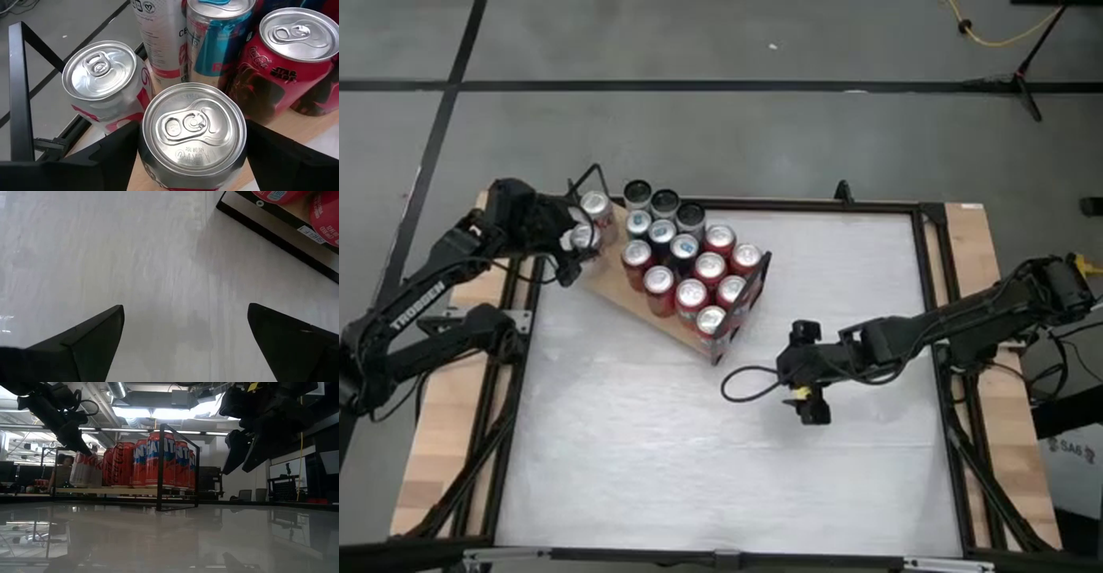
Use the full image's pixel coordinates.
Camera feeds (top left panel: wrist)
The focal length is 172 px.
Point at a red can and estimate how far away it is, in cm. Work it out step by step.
Position in the image: (286, 58)
Opposite edges: (247, 42), (314, 85)
Span in the image = sqrt((314 - 247)^2 + (85 - 42)^2) = 80 px
True span ≈ 5.8 cm
Depth = focal length * true span / span in the image = 172 * 5.8 / 80 = 12.5 cm
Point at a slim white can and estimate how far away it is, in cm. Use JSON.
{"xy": [158, 36], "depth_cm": 16.7}
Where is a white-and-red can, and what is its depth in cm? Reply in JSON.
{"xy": [193, 127], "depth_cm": 8.8}
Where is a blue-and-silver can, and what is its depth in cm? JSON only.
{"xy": [220, 36], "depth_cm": 13.5}
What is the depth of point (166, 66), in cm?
20.8
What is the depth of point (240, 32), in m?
0.137
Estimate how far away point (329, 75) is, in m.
0.152
